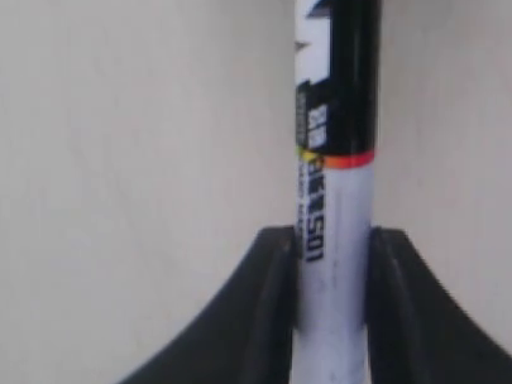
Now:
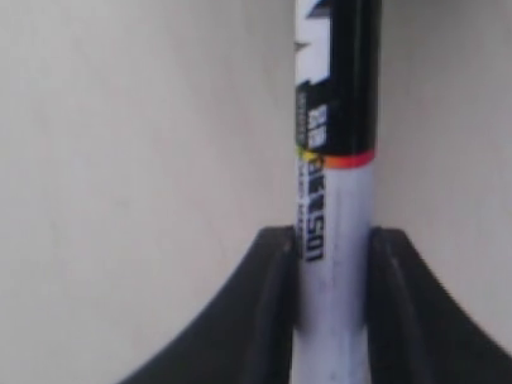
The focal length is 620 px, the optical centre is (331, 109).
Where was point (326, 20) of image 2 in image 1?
moved
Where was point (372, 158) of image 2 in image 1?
moved
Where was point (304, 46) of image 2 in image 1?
moved
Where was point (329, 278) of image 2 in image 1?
moved
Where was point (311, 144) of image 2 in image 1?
moved
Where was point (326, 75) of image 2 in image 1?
moved
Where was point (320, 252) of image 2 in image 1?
moved
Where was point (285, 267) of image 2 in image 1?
on the gripper
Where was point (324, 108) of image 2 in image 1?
moved
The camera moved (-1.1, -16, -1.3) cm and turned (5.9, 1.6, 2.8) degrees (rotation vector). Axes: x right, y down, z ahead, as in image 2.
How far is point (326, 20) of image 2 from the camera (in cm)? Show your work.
Same point in image 1: it moved, so can't triangulate
Depth ~ 9.3 cm
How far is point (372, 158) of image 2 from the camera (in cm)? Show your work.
Same point in image 1: it moved, so can't triangulate
Depth ~ 10.4 cm
